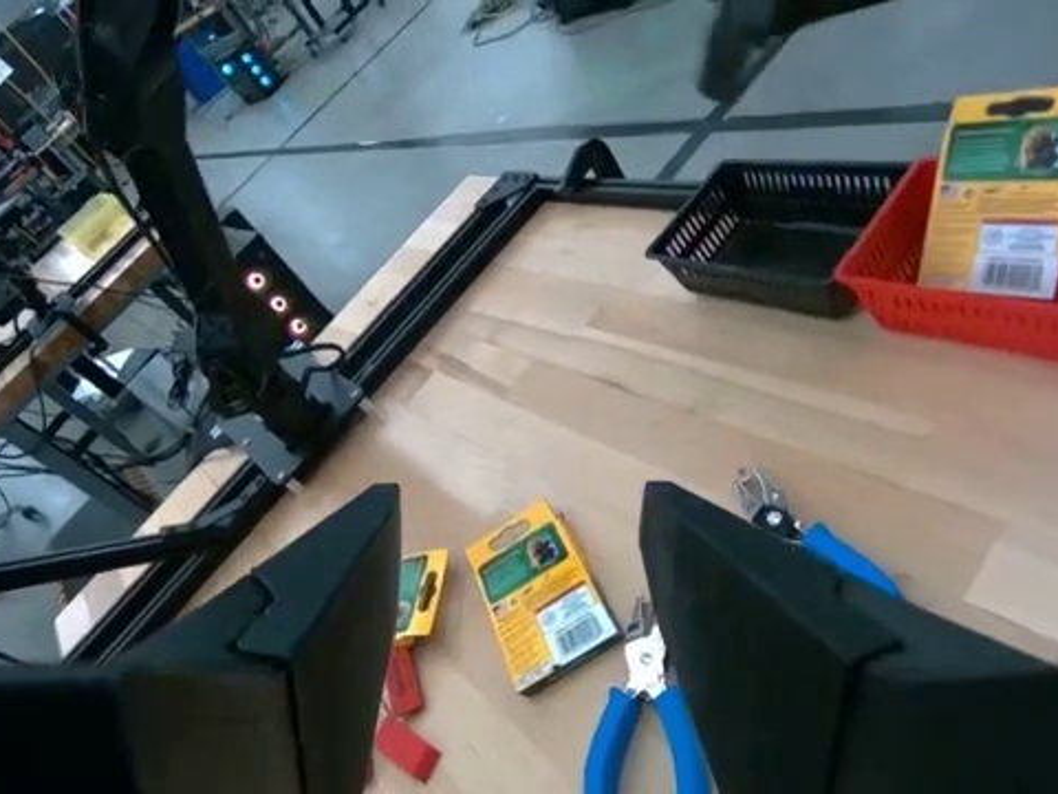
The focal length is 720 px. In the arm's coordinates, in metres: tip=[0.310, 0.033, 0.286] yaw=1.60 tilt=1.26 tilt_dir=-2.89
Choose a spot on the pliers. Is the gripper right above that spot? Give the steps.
Pliers: pixel (624, 720)
Spot straight below the gripper: below the image
Error right in the image ≈ -0.101 m
Error up in the image ≈ 0.095 m
Image right, in the arm's axes = (cos(yaw), sin(yaw)) = (cos(1.60), sin(1.60)) = (-0.029, 1.000)
Image up, in the arm's axes = (-sin(yaw), cos(yaw)) = (-1.000, -0.029)
Move = error right × image right + error up × image up = -0.101 × (-0.029, 1.000) + 0.095 × (-1.000, -0.029) = (-0.092, -0.104) m
Goal = tip + move = (0.310, 0.033) + (-0.092, -0.104) = (0.218, -0.071) m
Distance to move = √((-0.092)² + (-0.104)²) = 0.139 m
Lined up (within 0.02 m)? 0.139 ≥ 0.02, so no
